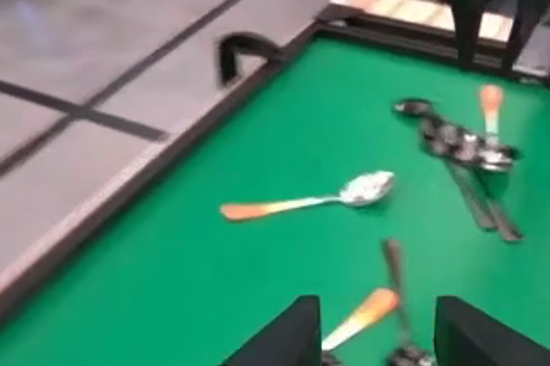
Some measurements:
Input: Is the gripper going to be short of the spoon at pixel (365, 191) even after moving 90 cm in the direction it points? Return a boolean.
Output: False
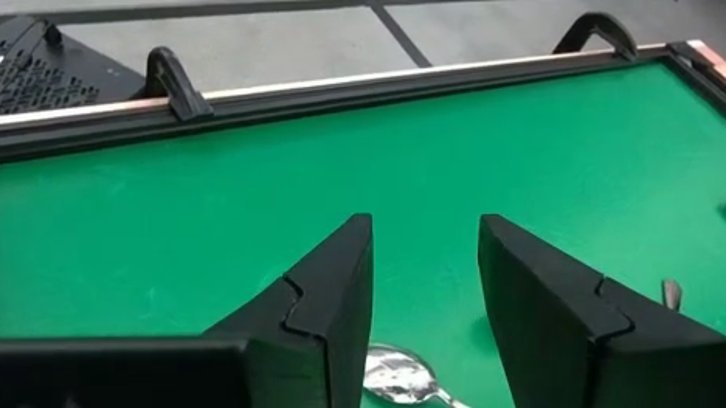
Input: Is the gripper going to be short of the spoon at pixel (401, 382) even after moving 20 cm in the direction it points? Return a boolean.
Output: False
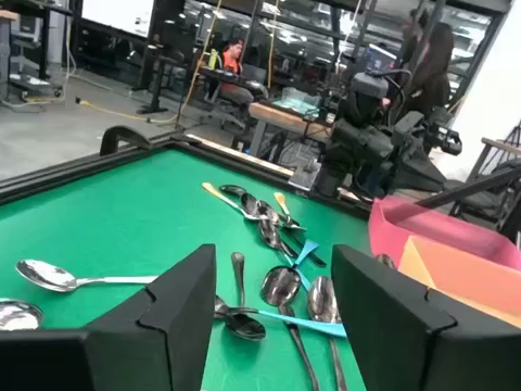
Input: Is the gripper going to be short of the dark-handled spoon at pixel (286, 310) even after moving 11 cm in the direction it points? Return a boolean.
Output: True
